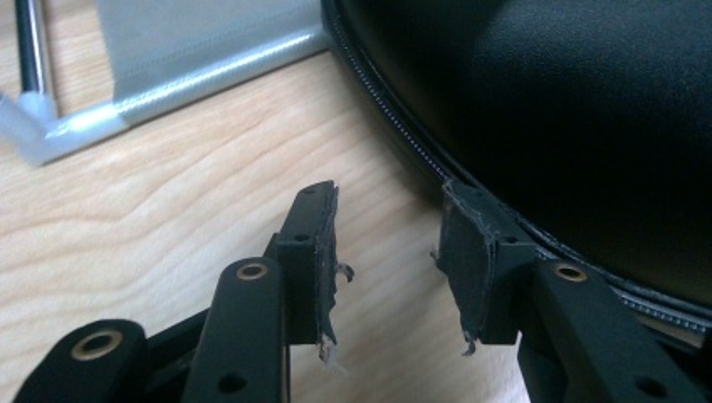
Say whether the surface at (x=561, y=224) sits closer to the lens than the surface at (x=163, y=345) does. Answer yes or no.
No.
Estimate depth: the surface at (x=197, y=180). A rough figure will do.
The surface at (x=197, y=180) sits about 13 cm away.
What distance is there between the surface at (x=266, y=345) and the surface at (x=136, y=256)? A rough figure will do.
About 9 cm, straight-line.
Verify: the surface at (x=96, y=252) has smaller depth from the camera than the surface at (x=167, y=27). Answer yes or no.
Yes.
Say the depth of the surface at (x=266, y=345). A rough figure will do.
Maybe 5 cm.
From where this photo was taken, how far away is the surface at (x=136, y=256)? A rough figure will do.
It's about 12 cm away.
